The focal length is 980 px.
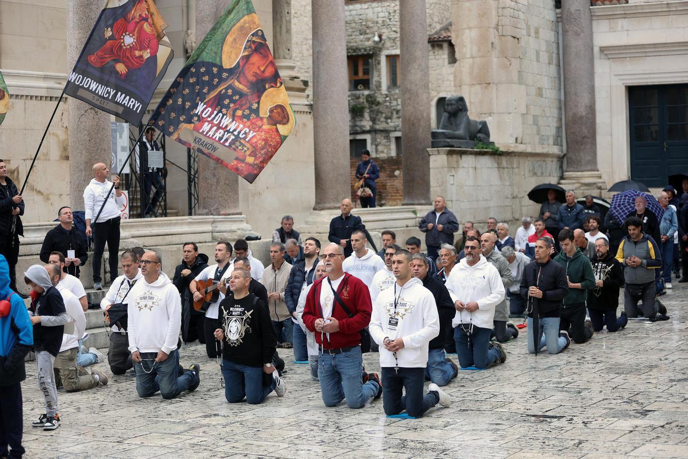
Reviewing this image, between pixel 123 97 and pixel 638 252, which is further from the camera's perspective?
pixel 638 252

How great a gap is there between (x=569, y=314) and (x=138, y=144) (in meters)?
8.88

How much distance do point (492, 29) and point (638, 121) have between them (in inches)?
220

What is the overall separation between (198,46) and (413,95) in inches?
373

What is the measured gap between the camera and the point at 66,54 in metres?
17.2

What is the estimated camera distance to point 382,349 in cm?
895

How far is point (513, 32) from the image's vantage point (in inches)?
1012

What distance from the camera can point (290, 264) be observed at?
13.8 m

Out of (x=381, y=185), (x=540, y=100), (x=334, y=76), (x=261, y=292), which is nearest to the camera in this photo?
(x=261, y=292)

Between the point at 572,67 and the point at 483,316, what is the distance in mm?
17292

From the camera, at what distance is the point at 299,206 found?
21469mm

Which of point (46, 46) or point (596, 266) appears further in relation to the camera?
point (46, 46)

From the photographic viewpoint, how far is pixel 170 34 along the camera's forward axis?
69.6 feet

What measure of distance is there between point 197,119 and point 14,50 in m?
5.53

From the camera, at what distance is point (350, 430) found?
859 centimetres

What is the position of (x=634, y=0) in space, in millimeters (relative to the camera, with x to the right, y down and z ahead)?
(8208, -6476, 27766)

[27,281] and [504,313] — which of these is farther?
[504,313]

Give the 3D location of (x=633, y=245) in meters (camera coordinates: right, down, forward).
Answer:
(4.52, 0.26, 15.32)

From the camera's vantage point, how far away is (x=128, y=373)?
11789mm

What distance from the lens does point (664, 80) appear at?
89.2 ft

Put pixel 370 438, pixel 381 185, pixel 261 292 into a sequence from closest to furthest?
pixel 370 438 < pixel 261 292 < pixel 381 185

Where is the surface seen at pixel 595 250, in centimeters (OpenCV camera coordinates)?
(388, 32, 1518)

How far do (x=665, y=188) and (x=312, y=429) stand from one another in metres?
13.1
